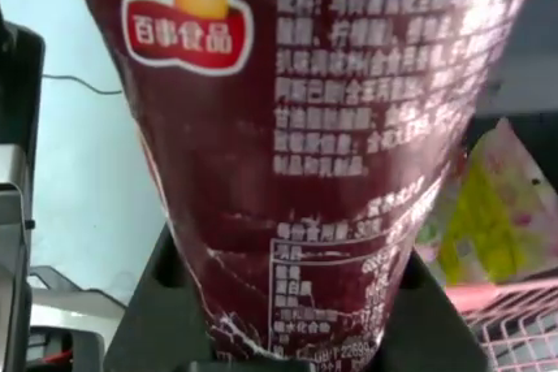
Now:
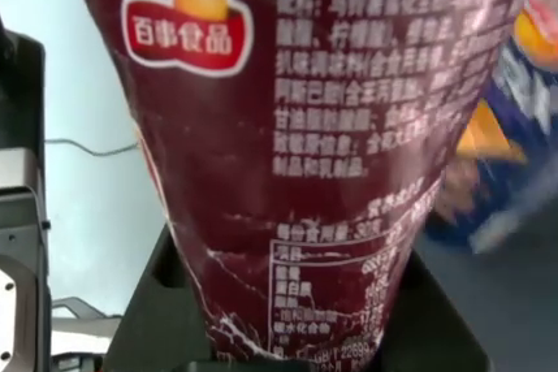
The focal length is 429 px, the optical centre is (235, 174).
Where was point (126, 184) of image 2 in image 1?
[128, 119]
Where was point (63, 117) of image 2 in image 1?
[71, 54]
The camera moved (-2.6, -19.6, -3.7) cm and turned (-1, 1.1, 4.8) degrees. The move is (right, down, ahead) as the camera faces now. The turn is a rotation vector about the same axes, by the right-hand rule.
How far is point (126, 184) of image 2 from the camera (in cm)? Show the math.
Match in image 1: (128, 119)
Lens distortion: small
Corrected for the turn = (128, 119) rotated by (1, -1.1, -4.8) degrees = (114, 121)
Shift in y = 121 - 184 = -63 px
Pixels from centre = 121 - 174 = -53 px
Depth = (focal length × move down - pixels from centre × move ahead) / shift = (429 × (-19.6) - (-53) × (-3.7)) / (-63) = (-8408.4 - 196.1) / (-63) = -8604.5 / (-63) = 136.6 cm
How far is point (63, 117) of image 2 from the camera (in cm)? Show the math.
Match in image 1: (71, 54)
Lens distortion: small
Corrected for the turn = (71, 54) rotated by (1, -1.1, -4.8) degrees = (51, 60)
Shift in y = 60 - 117 = -57 px
Pixels from centre = 60 - 174 = -114 px
Depth = (focal length × move down - pixels from centre × move ahead) / shift = (429 × (-19.6) - (-114) × (-3.7)) / (-57) = (-8408.4 - 421.8) / (-57) = -8830.2 / (-57) = 154.9 cm
